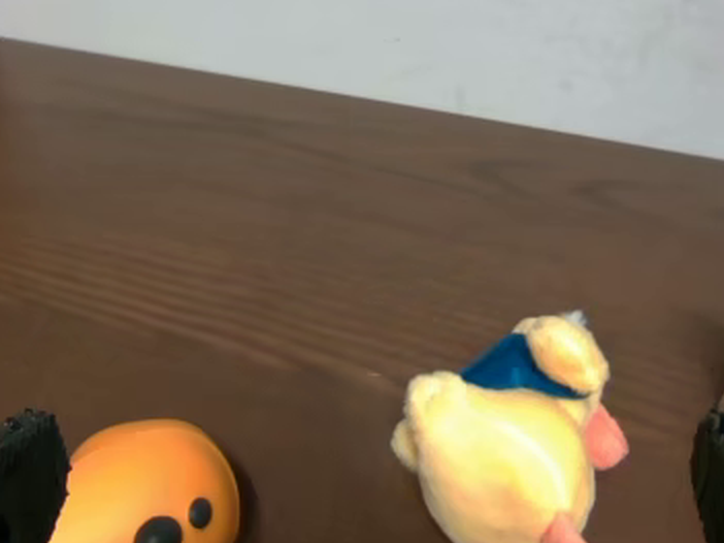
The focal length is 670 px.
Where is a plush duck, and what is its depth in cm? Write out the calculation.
Location: (487, 434)
Edges: (477, 361), (557, 512)
Span in the image = √((557 - 477)² + (512 - 361)²) = 171 px
Real span ≈ 6.4 cm
Depth = focal length × real span / span in the image = 670 × 6.4 / 171 = 25.1 cm
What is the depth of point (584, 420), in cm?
25.9
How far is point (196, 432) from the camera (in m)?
0.230
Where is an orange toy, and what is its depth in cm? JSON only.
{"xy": [149, 513], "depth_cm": 19.7}
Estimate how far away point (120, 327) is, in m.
0.348
